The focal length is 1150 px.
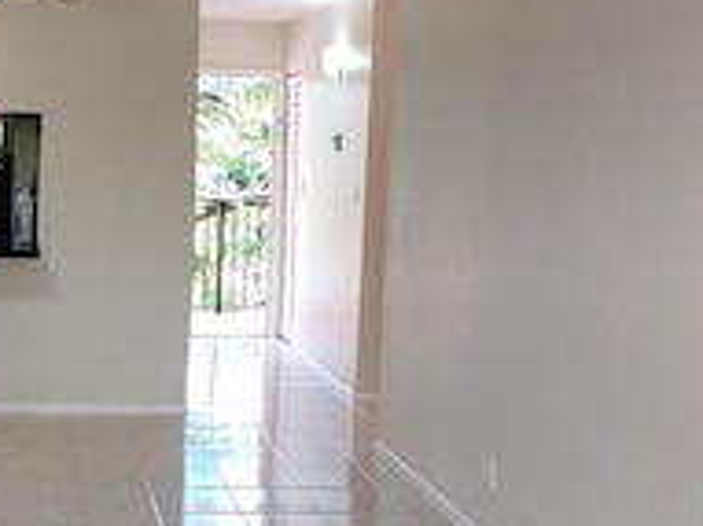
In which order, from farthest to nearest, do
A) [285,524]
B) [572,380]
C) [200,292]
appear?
[200,292]
[285,524]
[572,380]

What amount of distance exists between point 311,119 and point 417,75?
284cm

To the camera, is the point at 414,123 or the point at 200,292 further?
the point at 200,292

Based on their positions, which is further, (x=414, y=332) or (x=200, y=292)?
(x=200, y=292)

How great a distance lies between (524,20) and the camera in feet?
13.3

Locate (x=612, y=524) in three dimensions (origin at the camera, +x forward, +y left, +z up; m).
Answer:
(3.46, -0.70, -0.73)

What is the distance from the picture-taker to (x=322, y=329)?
754cm

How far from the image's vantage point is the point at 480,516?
4316 mm

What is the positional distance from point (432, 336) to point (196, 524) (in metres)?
1.23

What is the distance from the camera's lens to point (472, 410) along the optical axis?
173 inches

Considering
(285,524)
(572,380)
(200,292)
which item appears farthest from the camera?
(200,292)

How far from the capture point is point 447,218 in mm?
4689

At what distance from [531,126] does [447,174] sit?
0.74 meters

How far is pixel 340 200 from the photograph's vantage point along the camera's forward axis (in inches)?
280

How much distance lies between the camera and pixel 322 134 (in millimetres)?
7531

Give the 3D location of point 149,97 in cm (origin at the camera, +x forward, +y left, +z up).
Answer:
(593, 106, 87)

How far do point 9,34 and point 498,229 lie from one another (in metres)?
2.87

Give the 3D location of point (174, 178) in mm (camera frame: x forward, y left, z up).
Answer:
(6021, 939, 447)

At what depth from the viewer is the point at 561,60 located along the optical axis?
150 inches

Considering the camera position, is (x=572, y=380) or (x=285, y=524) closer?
(x=572, y=380)

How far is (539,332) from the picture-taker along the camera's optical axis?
12.8 ft

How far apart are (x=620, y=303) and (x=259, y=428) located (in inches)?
112

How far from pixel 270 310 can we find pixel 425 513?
4.46 m
